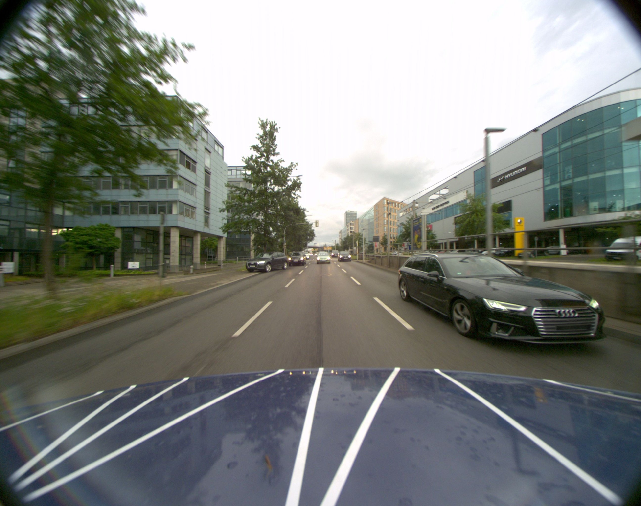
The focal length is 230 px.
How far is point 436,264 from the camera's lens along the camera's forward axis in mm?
6084

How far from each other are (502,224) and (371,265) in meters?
28.3

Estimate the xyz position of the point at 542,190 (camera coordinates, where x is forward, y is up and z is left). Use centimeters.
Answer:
(3656, 1054, -3580)

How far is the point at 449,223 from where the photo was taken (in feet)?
201

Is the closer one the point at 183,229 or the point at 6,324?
the point at 6,324

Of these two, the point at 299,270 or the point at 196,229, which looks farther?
the point at 196,229

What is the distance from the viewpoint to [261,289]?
10446 millimetres

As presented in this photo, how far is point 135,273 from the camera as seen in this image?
25871 mm

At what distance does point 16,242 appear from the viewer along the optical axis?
82.3ft

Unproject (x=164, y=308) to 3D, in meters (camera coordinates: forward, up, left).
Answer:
(6.94, -1.64, 4.84)

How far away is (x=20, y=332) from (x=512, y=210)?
56.7 m

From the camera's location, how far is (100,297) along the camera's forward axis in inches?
220

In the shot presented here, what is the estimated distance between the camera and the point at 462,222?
37.7m

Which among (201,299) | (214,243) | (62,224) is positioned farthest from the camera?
(214,243)

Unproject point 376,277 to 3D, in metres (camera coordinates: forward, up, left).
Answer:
(13.57, -1.32, -3.27)

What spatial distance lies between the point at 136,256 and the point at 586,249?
2789 inches

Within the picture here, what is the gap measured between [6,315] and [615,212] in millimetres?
51419

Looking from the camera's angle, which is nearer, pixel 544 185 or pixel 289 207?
pixel 289 207

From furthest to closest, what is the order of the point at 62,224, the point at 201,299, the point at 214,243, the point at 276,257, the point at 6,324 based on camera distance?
the point at 214,243, the point at 62,224, the point at 276,257, the point at 201,299, the point at 6,324

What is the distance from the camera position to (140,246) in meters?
30.8

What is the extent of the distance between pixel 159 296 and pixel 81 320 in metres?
2.16

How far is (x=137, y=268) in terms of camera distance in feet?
86.7

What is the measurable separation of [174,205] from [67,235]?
10726mm
